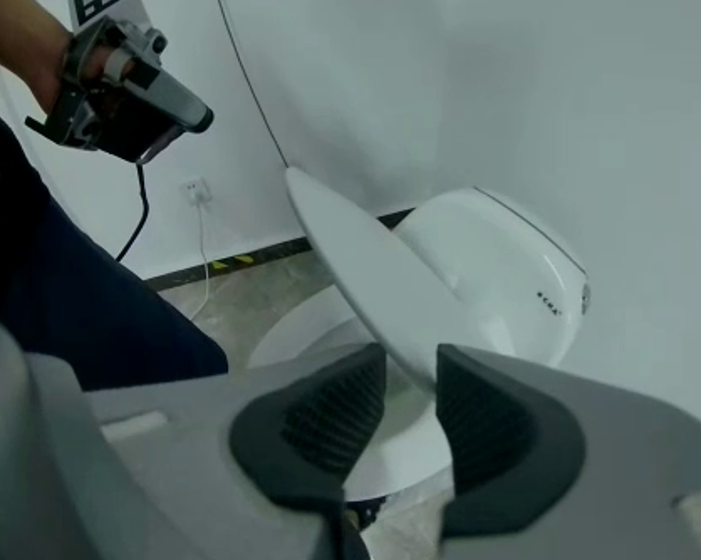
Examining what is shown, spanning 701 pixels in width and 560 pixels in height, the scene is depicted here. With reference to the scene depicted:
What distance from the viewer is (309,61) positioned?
57.2 centimetres

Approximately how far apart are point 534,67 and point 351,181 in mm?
752

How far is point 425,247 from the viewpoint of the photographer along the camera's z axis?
517mm

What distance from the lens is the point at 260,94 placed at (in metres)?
0.626

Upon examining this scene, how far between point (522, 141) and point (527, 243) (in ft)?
1.336

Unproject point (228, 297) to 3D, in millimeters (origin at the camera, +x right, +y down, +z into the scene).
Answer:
(-512, 85, 1085)

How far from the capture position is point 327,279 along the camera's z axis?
43.44 inches

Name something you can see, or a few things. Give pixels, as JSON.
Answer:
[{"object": "half-raised toilet lid", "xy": [369, 269]}]

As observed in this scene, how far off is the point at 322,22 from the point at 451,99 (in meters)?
0.521

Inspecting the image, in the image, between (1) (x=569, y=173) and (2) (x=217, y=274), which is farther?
(2) (x=217, y=274)

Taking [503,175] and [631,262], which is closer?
[631,262]

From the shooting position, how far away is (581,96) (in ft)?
0.986

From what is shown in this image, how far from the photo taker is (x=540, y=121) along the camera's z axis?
0.430 metres

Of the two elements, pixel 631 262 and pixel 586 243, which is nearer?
pixel 631 262

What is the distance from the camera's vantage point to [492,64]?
0.483 meters

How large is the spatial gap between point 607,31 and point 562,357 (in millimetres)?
639

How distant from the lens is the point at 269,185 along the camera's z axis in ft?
2.910

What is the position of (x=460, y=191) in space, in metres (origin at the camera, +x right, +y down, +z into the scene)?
(0.210, -0.167, 0.437)
